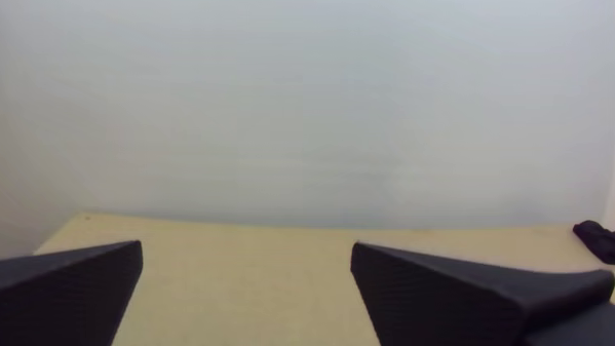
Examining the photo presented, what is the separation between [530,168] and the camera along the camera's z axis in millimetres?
745

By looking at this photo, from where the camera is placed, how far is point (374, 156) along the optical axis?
628 millimetres

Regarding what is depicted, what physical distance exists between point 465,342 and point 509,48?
2.537 feet

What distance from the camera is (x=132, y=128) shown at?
51.5cm

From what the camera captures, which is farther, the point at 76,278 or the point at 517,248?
the point at 517,248

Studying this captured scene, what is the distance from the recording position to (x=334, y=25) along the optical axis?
21.64 inches

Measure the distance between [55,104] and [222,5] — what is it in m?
0.323

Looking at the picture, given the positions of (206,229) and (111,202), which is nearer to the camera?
(206,229)

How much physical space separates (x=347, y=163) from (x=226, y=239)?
27.9cm

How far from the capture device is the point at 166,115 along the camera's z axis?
524 mm

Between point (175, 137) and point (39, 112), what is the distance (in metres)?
0.250

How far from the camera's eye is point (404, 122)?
626 mm

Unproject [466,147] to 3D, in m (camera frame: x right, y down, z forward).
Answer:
(0.329, -0.049, 0.675)

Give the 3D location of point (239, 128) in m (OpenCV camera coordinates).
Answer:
(-0.108, -0.071, 0.558)

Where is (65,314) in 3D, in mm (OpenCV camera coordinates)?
(-49, 31, 57)

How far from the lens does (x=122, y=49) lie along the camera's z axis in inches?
18.88

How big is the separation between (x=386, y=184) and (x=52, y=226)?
623 millimetres

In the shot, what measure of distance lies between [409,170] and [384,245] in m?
0.229

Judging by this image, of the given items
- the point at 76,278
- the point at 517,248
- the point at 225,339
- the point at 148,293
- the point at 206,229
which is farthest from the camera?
the point at 517,248

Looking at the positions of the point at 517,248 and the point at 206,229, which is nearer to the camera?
the point at 206,229

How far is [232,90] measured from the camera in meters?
0.540

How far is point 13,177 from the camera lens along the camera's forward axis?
0.477 meters

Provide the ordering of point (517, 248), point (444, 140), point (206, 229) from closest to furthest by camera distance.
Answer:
point (206, 229), point (517, 248), point (444, 140)
